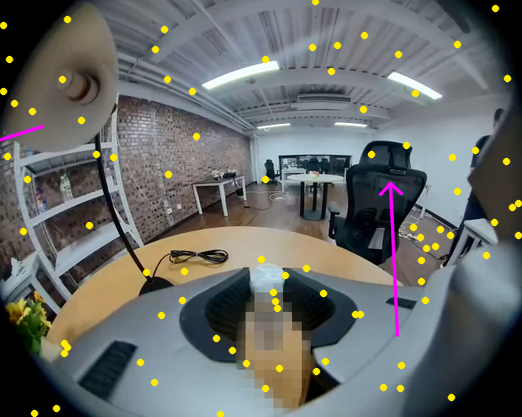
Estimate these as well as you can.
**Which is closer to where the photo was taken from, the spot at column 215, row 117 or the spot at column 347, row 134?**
spot at column 215, row 117

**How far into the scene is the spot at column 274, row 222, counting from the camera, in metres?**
2.2

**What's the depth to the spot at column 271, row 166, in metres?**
5.3

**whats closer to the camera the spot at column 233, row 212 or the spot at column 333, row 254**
spot at column 333, row 254

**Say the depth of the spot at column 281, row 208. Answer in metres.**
2.8

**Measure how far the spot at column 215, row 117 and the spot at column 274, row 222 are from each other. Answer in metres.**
3.4

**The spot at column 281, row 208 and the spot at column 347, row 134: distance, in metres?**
4.4

